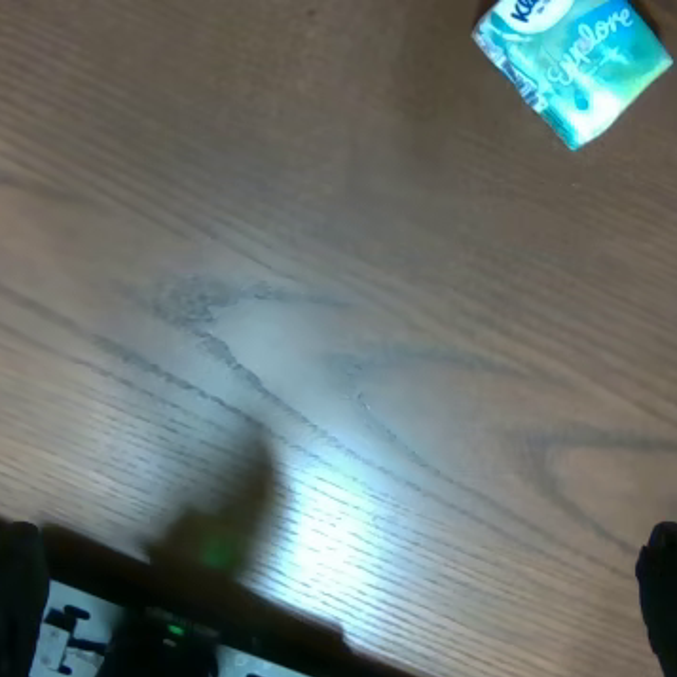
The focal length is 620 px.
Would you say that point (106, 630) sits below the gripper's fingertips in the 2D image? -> Yes.
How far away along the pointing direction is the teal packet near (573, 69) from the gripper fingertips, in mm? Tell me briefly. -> Something like 226 mm.
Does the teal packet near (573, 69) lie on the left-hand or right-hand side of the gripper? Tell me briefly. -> Right, I think.
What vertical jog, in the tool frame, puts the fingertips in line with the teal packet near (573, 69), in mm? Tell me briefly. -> Roughly 62 mm up.
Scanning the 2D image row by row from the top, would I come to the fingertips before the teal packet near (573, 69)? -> No.
